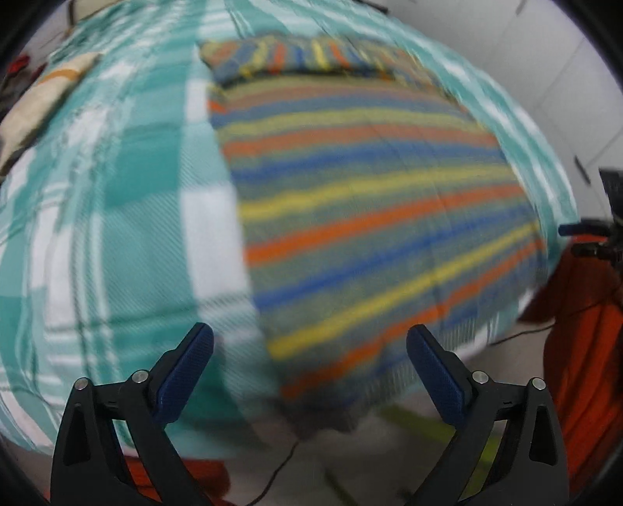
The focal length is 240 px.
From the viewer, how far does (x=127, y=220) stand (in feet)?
0.42

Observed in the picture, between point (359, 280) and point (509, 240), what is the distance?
0.20 meters

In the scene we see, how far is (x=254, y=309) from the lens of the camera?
0.430 ft

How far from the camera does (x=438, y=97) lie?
0.27 metres

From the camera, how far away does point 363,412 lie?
132mm

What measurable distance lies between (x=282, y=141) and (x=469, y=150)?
23.2 centimetres

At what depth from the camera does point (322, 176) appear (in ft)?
0.54

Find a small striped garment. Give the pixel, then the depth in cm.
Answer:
[373, 202], 16.3 cm

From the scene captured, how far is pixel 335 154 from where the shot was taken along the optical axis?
6.81 inches

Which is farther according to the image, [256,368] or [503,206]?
[503,206]

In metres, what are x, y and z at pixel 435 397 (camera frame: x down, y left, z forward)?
(0.052, -0.050, 0.072)

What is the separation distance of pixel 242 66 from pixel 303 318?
282 millimetres

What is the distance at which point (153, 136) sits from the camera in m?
0.16

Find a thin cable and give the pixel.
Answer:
[280,463]

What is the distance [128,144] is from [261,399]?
8.82 inches

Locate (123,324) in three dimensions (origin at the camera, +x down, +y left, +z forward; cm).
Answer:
(3.7, 10.6, 10.8)

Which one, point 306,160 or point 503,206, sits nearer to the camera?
point 306,160

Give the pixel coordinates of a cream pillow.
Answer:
[42,101]

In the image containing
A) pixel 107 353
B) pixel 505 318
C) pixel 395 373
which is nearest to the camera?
pixel 107 353

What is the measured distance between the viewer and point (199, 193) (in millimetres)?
146
